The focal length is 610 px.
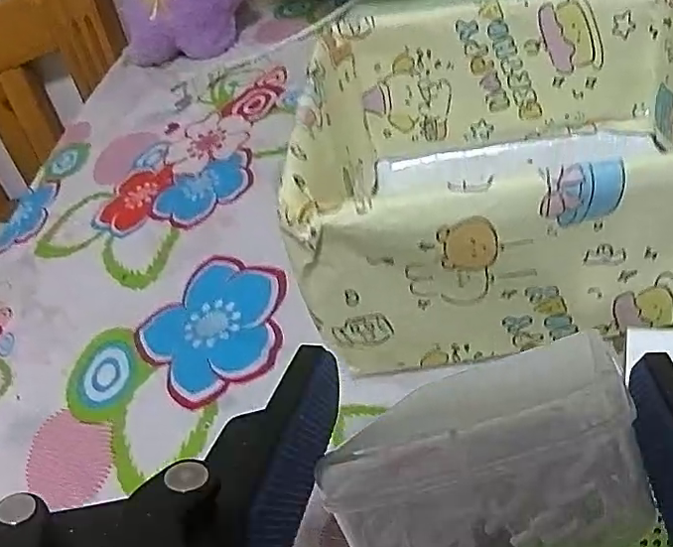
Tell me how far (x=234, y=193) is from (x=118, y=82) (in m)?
0.28

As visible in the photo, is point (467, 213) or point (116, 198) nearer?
point (467, 213)

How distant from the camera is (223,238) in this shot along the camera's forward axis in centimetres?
36.3

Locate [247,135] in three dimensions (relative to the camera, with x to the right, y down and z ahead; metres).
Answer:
(-0.067, -0.098, 0.438)

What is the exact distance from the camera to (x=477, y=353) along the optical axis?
9.82 inches

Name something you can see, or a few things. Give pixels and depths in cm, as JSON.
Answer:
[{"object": "yellow cartoon-print fabric box", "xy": [543, 273], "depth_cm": 20.9}]

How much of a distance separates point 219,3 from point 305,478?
1.739 feet

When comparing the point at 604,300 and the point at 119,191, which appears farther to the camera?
the point at 119,191

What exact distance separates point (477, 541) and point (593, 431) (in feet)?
0.10

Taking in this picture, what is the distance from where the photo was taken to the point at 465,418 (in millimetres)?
110

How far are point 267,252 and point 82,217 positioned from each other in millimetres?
169

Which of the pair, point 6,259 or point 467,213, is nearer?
point 467,213

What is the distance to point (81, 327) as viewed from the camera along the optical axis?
0.34 meters

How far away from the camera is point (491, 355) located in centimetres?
25.2

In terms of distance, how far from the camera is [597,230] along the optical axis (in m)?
0.19

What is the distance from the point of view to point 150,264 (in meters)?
0.36

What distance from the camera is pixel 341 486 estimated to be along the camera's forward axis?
10.6 centimetres

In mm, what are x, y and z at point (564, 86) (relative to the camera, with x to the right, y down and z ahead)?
(124, -103, 308)
